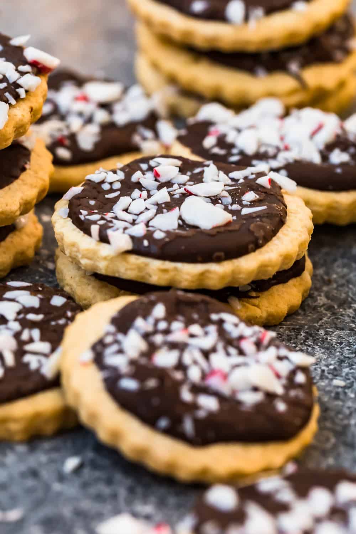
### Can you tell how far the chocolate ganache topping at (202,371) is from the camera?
22.7 cm

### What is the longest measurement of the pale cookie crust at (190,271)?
5.7 cm

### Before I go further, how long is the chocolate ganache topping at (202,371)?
4.7 cm

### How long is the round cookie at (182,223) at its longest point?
6.3 cm

